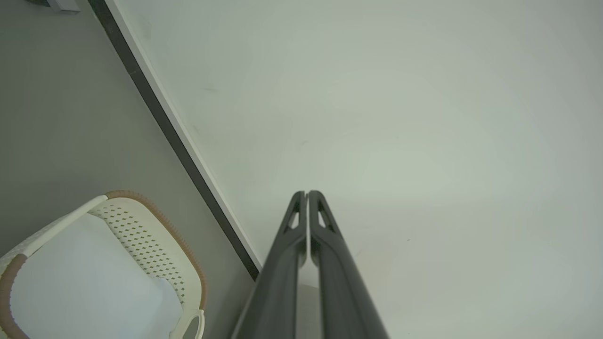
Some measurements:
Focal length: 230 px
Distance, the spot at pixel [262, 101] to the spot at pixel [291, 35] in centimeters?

16

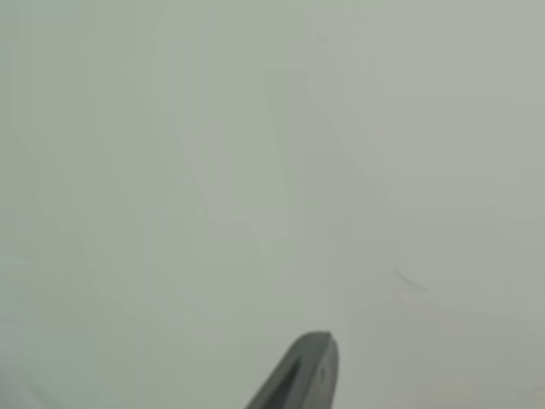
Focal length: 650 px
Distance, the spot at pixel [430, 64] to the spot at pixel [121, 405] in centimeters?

64

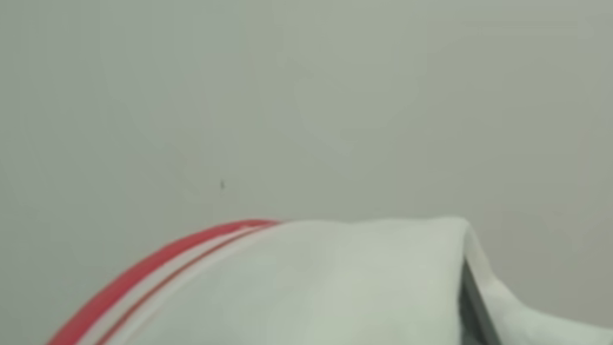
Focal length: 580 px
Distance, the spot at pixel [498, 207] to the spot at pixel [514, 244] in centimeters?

5

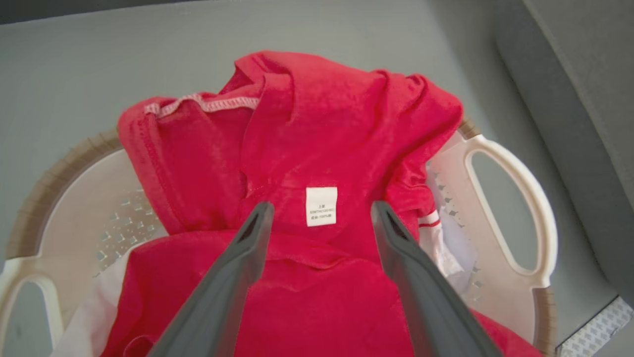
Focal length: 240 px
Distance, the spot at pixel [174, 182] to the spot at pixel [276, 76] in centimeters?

9

